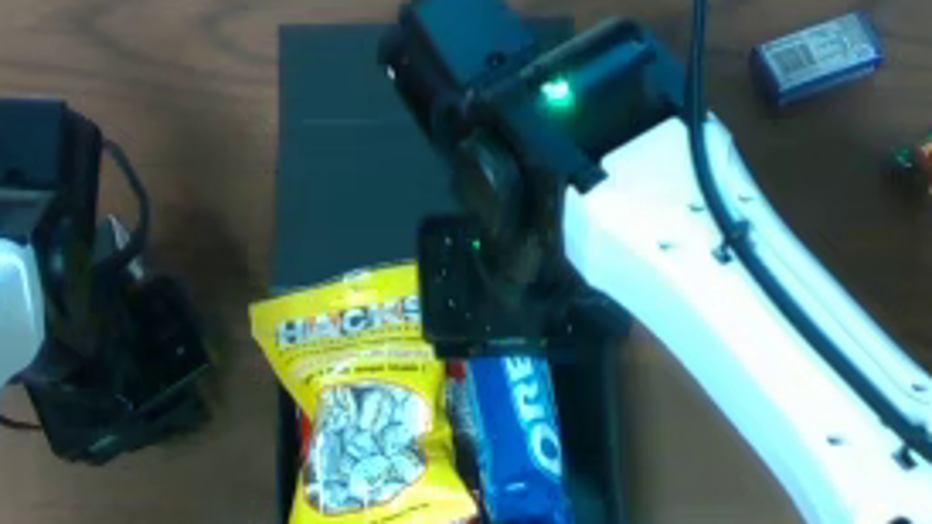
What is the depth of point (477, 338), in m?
0.737
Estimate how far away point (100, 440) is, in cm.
82.8
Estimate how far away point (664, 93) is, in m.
0.567
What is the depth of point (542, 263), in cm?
66.3
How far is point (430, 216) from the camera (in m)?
0.749
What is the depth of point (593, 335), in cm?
74.2
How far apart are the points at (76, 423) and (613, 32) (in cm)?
38.8
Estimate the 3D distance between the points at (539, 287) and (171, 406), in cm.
24.4
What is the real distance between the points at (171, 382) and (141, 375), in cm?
1.8
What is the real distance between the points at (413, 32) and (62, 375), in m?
0.250
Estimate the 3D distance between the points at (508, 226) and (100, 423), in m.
0.315
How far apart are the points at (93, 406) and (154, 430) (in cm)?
4.3
